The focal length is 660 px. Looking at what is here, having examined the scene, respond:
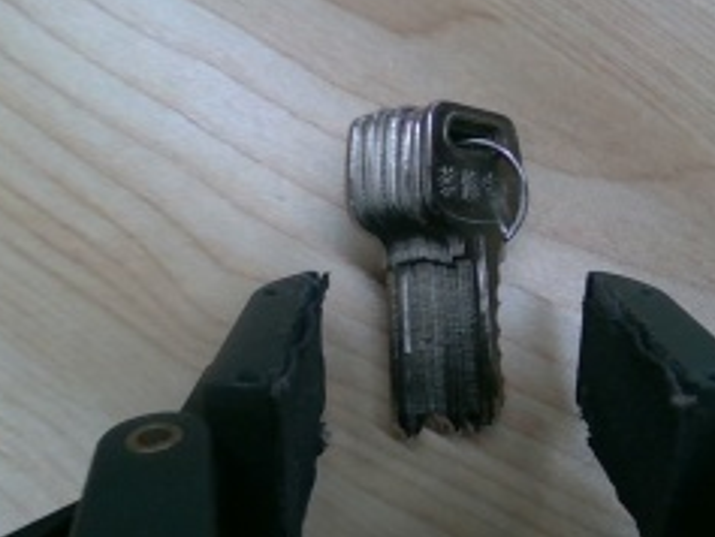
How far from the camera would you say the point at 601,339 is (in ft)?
0.278

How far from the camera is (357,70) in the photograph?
0.396 feet

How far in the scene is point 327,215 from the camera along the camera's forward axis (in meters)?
0.116

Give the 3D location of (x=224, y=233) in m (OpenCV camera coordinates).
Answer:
(-0.023, -0.006, 0.115)

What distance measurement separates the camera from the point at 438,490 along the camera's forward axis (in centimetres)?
10.9

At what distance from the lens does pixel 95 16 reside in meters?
0.121

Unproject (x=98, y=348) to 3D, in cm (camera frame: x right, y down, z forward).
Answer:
(-4.3, 1.3, 11.2)

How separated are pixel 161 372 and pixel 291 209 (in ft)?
0.115

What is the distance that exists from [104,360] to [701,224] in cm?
10.8

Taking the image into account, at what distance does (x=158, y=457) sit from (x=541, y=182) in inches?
3.26

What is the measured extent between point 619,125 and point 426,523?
0.080 meters

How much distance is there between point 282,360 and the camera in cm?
7.1

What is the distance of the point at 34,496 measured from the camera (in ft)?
0.355

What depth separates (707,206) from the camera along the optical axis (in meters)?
0.118

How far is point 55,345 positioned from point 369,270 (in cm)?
5.4

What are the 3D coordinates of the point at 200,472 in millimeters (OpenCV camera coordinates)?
(-14, 19, 61)

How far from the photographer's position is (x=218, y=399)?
0.222ft

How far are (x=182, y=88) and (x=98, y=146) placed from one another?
0.018 meters
